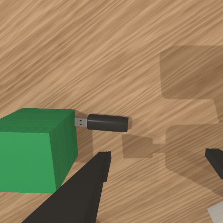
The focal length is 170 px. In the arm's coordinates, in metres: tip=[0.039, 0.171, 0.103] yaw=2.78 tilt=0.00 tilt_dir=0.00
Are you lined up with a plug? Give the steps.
Plug: at (102, 122)
Where the gripper would land: (152, 129)
Gap right in the image ≈ -0.046 m
Gap up in the image ≈ 0.014 m
Image right, in the arm's axes = (cos(yaw), sin(yaw)) = (cos(2.78), sin(2.78)) = (-0.935, 0.354)
Image up, in the arm's axes = (-sin(yaw), cos(yaw)) = (-0.354, -0.935)
Move = gap right * image right + gap up * image up = -0.046 * (-0.935, 0.354) + 0.014 * (-0.354, -0.935) = (0.038, -0.029) m
New position = tip + move = (0.039, 0.171) + (0.038, -0.029) = (0.077, 0.142) m
Length of the move = sqrt(0.038^2 + (-0.029)^2) = 0.048 m
Lined up (within 0.02 m)? 0.048 >= 0.02, so no
